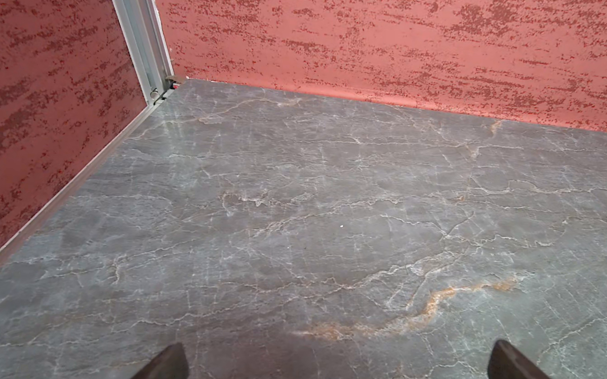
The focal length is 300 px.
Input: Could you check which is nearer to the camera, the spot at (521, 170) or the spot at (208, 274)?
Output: spot at (208, 274)
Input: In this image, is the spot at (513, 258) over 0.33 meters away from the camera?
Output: no
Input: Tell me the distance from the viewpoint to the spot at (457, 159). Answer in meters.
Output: 0.329
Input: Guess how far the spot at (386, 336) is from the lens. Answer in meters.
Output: 0.199
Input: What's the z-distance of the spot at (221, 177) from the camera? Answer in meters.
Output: 0.304
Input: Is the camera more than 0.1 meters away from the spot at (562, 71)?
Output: yes
